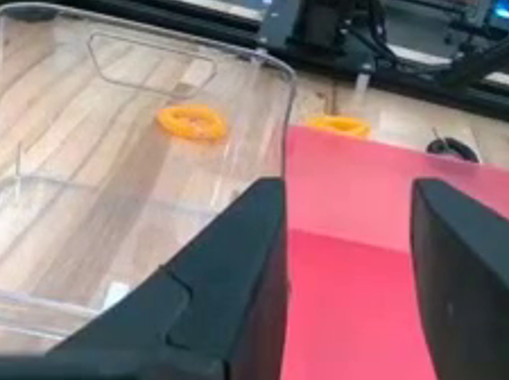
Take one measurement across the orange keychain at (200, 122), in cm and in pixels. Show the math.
Real size ~ 5.4 cm
Edges: (159, 122), (225, 122)
Size in pixels = 225 - 159 = 66 px
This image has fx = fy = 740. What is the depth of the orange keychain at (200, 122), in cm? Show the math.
Distance = focal length * real size / size in pixels = 740 * 5.4 / 66 = 60.5 cm
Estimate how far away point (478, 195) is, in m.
0.471
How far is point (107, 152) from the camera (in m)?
0.504
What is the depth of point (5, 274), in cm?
36.3
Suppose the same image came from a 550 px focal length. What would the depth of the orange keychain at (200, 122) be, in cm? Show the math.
Distance = focal length * real size / size in pixels = 550 * 5.4 / 66 = 45.0 cm
